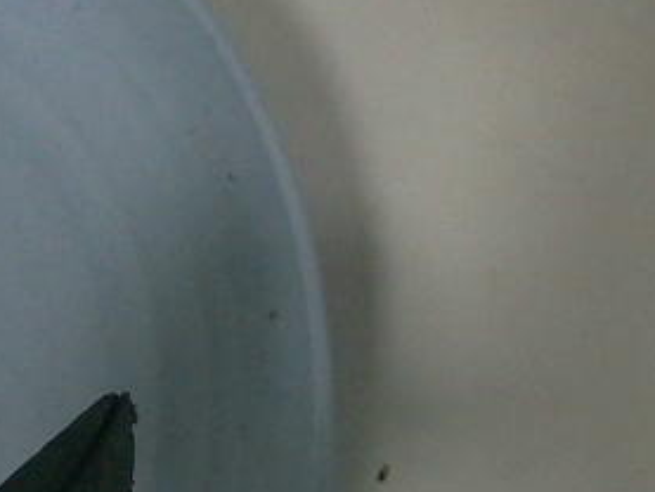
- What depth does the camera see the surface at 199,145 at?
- 16.1 centimeters
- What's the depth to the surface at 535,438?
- 16.7 centimeters
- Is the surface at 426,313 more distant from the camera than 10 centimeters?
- yes
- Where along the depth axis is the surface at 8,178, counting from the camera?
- 17.4 centimeters
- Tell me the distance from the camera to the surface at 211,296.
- 16.1 centimeters
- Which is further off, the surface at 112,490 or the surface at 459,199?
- the surface at 459,199
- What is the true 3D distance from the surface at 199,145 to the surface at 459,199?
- 5.0 centimeters
